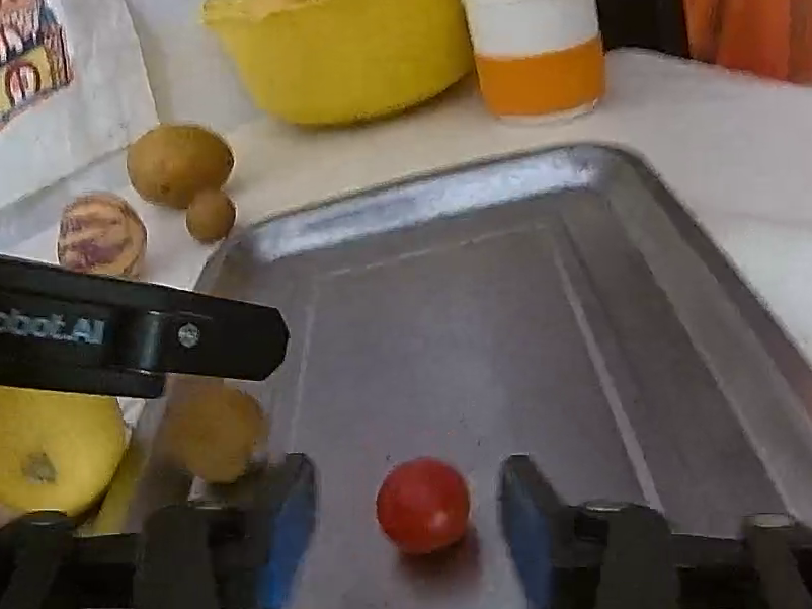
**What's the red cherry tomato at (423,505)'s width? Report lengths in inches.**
About 0.9 inches.

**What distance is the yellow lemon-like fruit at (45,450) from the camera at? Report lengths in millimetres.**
About 190 millimetres.

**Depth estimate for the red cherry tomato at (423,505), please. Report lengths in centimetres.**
About 17.2 centimetres.

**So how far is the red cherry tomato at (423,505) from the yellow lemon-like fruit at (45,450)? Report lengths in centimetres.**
About 10.6 centimetres.

